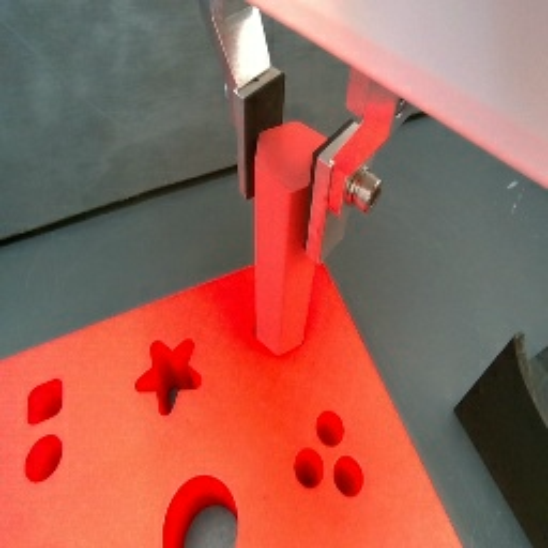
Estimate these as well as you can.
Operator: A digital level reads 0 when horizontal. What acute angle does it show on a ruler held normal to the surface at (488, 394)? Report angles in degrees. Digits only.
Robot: 1
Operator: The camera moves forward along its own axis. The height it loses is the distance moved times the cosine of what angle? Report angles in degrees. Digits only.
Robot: 40
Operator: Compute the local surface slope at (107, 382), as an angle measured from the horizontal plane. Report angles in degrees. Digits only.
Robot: 0
